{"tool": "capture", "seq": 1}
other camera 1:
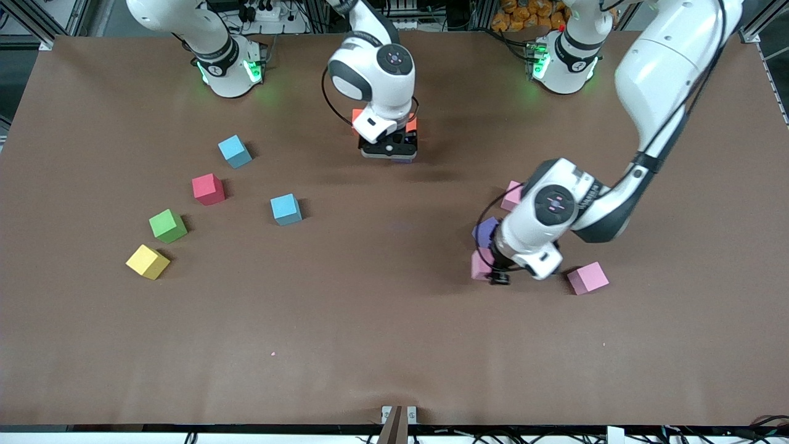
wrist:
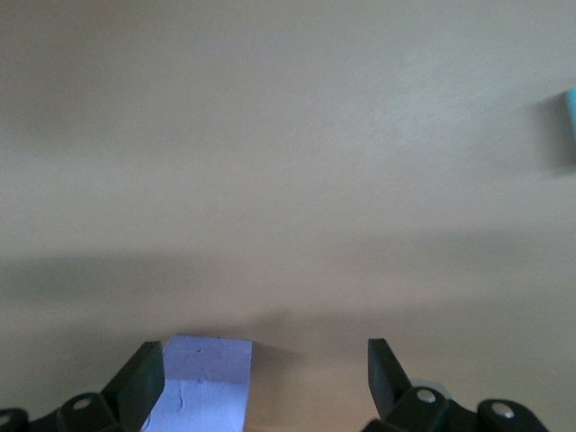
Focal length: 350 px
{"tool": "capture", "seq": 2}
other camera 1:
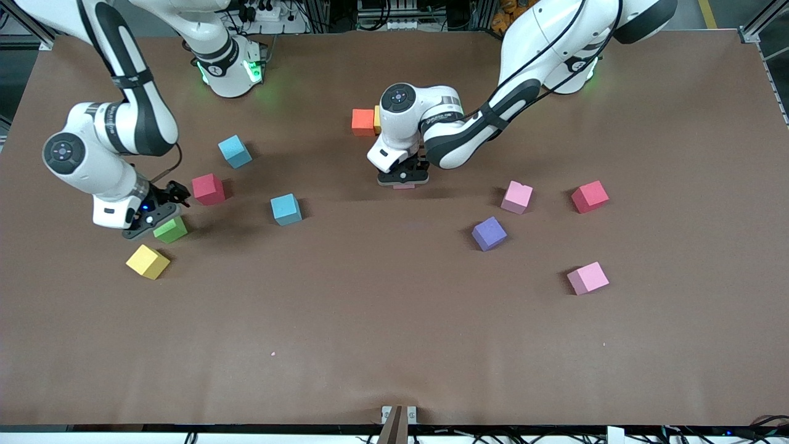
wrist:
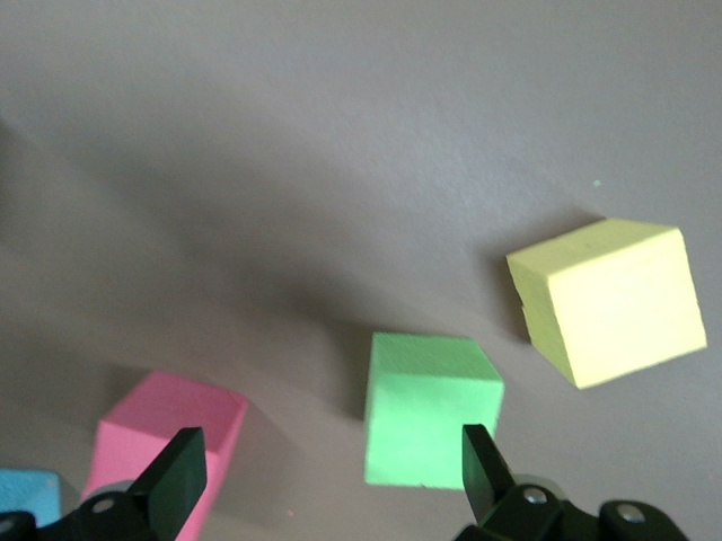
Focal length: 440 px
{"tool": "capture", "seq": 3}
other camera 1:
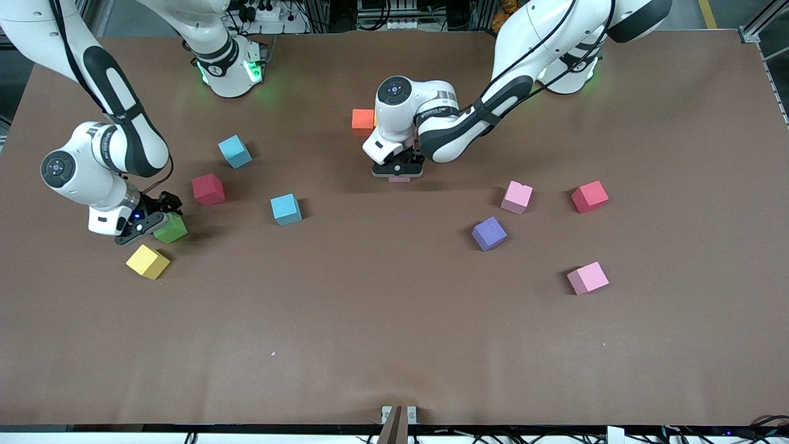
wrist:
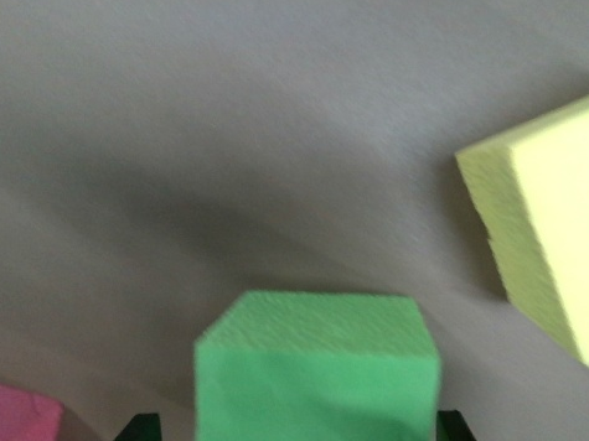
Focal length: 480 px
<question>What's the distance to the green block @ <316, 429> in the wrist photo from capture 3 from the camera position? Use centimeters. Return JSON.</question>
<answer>{"estimate_cm": 10.9}</answer>
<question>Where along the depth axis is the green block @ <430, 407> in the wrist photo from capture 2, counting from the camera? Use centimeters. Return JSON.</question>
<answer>{"estimate_cm": 19.7}</answer>
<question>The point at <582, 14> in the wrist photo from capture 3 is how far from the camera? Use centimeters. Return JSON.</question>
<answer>{"estimate_cm": 15.1}</answer>
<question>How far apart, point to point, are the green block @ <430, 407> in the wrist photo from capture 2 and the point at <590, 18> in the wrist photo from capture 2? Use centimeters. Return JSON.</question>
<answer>{"estimate_cm": 21.3}</answer>
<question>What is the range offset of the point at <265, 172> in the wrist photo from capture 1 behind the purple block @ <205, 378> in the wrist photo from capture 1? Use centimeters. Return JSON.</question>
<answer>{"estimate_cm": 4.3}</answer>
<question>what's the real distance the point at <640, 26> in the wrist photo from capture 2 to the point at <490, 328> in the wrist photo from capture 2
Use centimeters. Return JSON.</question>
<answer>{"estimate_cm": 17.8}</answer>
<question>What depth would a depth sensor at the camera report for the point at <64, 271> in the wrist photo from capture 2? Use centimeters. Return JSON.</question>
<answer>{"estimate_cm": 24.9}</answer>
